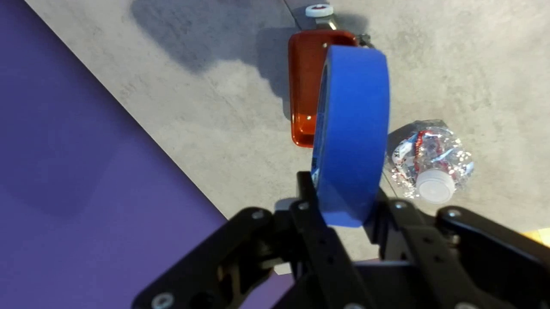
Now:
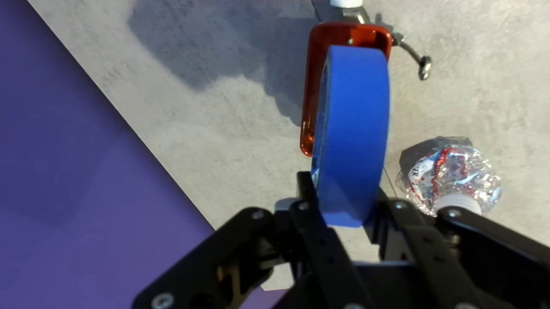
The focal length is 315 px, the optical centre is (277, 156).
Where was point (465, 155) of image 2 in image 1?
[438, 135]
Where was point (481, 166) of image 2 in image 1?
[454, 144]
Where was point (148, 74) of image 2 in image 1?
[159, 86]
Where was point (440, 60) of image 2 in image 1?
[407, 54]
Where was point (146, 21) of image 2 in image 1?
[153, 41]
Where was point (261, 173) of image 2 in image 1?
[264, 166]
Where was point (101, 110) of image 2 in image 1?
[121, 120]
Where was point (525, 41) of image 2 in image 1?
[479, 31]
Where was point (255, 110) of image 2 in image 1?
[253, 110]
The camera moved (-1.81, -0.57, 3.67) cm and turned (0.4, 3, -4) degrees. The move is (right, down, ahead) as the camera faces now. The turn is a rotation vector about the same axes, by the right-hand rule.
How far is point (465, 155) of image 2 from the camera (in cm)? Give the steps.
Same point in image 1: (438, 135)
Lens distortion: small
Without the rotation = (438, 135) rotated by (-0.4, -3, 4) degrees = (419, 148)
Shift in x = 419 - 465 = -46 px
Pixels from centre = 419 - 277 = 142 px
Depth = (focal length * move right - pixels from centre * move ahead) / shift = (315 * (-1.81) - 142 * 3.67) / (-46) = (-570.15 - 521.14) / (-46) = -1091.29 / (-46) = 23.7 cm
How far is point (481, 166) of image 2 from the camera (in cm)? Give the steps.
Same point in image 1: (454, 144)
Lens distortion: small
Without the rotation = (454, 144) rotated by (-0.4, -3, 4) degrees = (433, 158)
Shift in x = 433 - 481 = -48 px
Pixels from centre = 433 - 277 = 156 px
Depth = (focal length * move right - pixels from centre * move ahead) / shift = (315 * (-1.81) - 156 * 3.67) / (-48) = (-570.15 - 572.52) / (-48) = -1142.67 / (-48) = 23.8 cm
